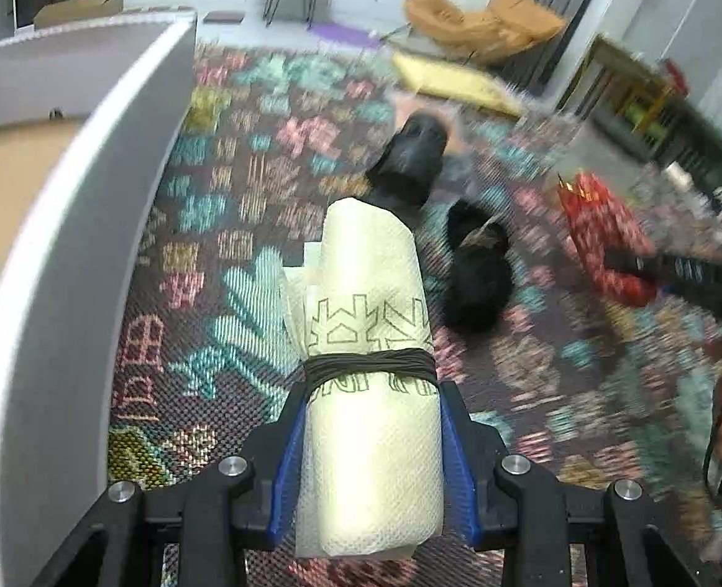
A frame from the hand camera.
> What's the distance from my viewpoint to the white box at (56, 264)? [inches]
4.2 inches from the camera.
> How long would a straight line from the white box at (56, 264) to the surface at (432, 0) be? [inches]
Close to 93.5 inches.
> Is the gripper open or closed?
It is partly open, with its fingers closed around an object.
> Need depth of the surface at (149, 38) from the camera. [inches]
About 9.7 inches from the camera.
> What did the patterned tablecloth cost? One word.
Unknown
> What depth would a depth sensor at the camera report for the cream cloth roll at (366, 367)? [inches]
About 4.5 inches.
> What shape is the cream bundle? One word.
Cylindrical
